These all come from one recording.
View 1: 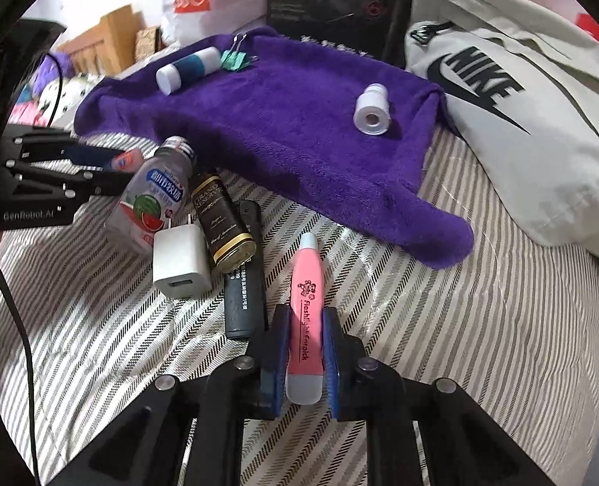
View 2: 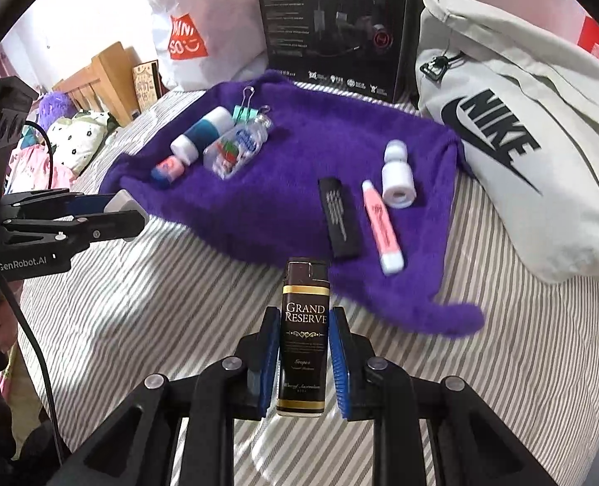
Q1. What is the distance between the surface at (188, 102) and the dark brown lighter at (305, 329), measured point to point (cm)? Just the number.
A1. 43.6

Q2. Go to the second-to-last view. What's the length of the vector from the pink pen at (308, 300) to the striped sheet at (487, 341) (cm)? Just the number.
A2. 11.7

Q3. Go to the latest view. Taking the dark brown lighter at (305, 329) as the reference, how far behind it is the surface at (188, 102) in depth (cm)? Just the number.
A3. 25.8

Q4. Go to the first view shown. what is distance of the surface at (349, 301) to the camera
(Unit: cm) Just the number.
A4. 13.2

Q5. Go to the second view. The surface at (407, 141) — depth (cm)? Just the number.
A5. 24.8

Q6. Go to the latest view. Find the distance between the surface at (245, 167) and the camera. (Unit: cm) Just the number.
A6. 26.0

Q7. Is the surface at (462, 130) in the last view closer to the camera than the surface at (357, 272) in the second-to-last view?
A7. No.

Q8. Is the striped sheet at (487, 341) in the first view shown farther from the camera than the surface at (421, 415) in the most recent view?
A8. Yes.

